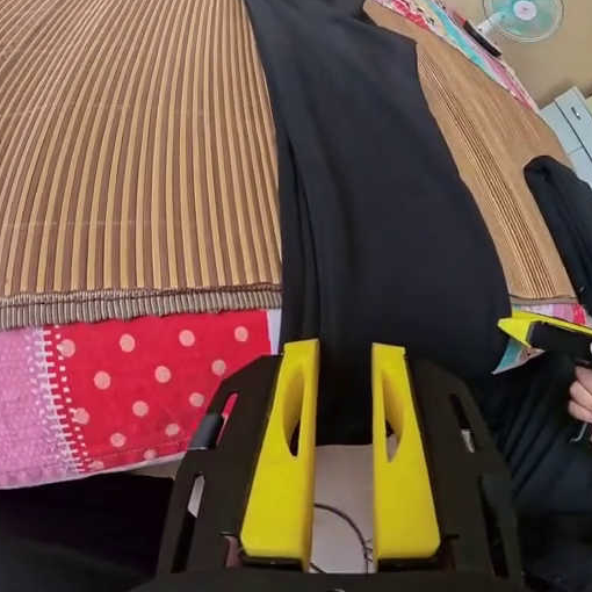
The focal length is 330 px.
[INFO] front-most of point (x=106, y=160), point (x=542, y=453): point (x=106, y=160)
[INFO] front-most of point (x=343, y=496), point (x=248, y=79): point (x=248, y=79)
[INFO] front-most of point (x=94, y=235), point (x=585, y=235): point (x=94, y=235)
[INFO] point (x=142, y=258) distance from viewpoint (mm): 185
[INFO] point (x=248, y=79) distance from point (x=542, y=453) (mm): 646
[INFO] distance between point (x=142, y=258) and point (x=94, y=235) (mm): 34
